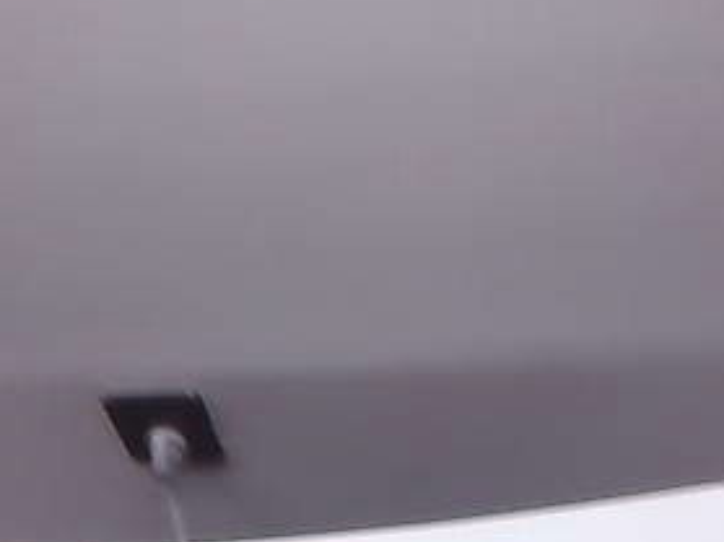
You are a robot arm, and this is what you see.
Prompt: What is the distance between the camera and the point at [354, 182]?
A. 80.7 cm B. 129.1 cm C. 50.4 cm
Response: A.

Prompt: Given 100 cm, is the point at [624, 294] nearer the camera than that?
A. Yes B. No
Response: A.

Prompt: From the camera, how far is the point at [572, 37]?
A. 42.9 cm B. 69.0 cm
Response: B.

